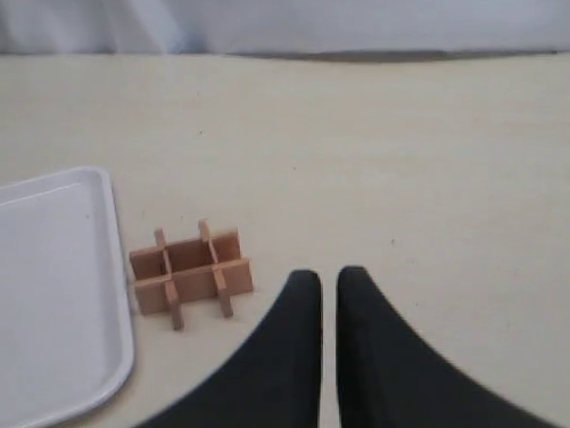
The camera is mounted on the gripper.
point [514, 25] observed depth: 62.4 centimeters
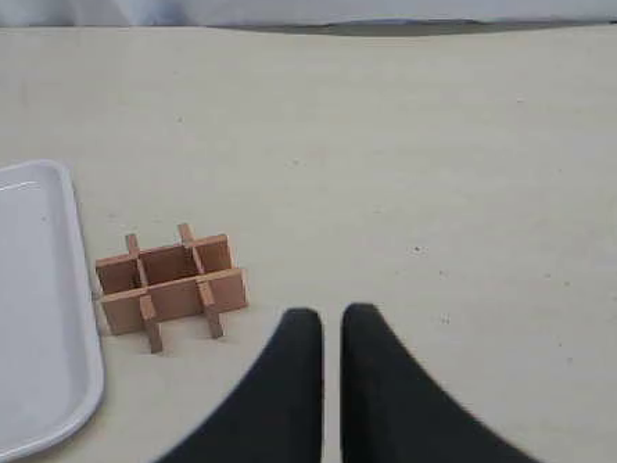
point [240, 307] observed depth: 38.1 centimeters
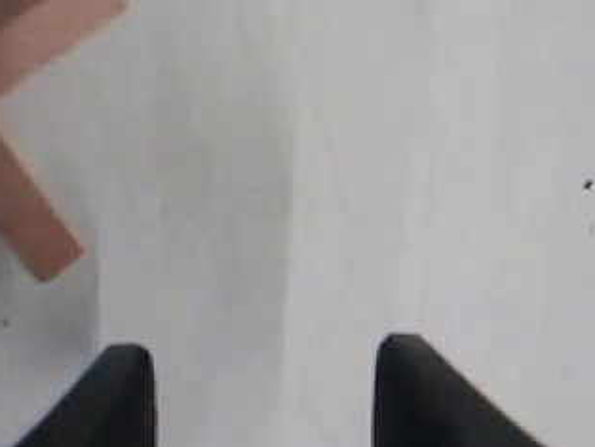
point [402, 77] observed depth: 14.6 centimeters
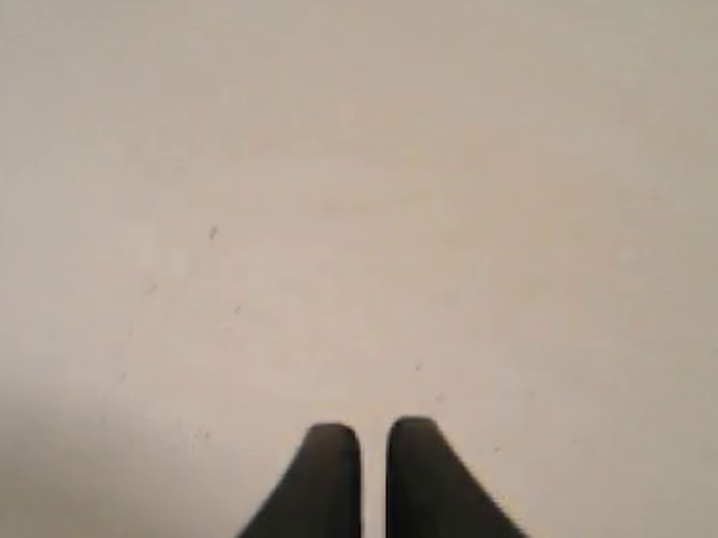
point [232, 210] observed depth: 28.0 centimeters
